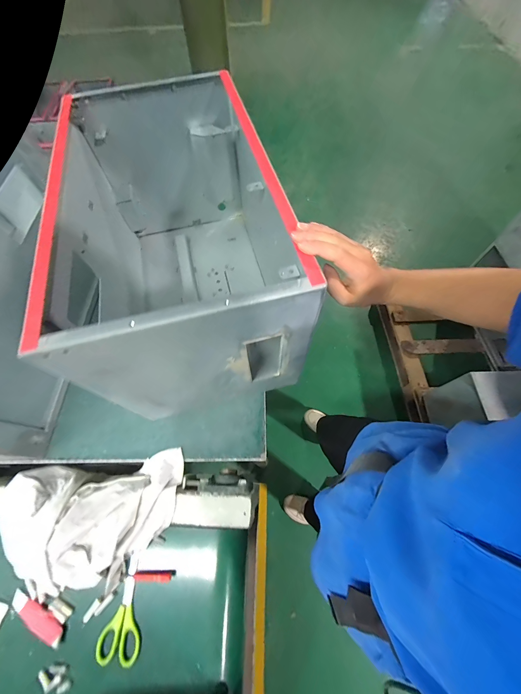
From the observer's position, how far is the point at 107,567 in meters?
0.40

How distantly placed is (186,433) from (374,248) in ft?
5.29

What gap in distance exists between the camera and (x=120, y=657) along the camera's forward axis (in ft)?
1.21

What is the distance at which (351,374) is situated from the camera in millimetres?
1307

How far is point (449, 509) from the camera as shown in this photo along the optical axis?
0.642ft

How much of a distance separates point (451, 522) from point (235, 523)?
13.24 inches

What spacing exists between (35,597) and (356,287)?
0.65m

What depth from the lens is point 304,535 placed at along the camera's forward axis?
1.05 metres

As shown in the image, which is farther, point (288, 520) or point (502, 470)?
point (288, 520)

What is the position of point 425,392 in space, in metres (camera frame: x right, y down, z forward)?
(0.695, 0.192, 1.117)

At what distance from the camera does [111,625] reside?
388mm

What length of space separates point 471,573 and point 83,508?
50.3 cm

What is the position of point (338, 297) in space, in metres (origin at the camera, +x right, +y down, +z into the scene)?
(0.096, -0.060, 0.323)

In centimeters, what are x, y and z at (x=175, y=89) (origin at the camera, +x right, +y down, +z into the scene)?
(-16.1, -48.8, 50.2)

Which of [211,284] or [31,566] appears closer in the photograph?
[31,566]

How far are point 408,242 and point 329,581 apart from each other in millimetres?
1827

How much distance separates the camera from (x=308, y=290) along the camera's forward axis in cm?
26.8

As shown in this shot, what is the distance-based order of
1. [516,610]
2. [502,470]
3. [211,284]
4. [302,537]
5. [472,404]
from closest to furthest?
[516,610], [502,470], [211,284], [472,404], [302,537]

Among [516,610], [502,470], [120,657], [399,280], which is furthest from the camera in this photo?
[120,657]

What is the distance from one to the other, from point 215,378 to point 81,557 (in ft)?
1.09

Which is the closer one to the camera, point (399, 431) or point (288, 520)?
point (399, 431)

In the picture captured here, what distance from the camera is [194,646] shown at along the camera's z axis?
14.85 inches

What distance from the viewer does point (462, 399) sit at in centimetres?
91.3
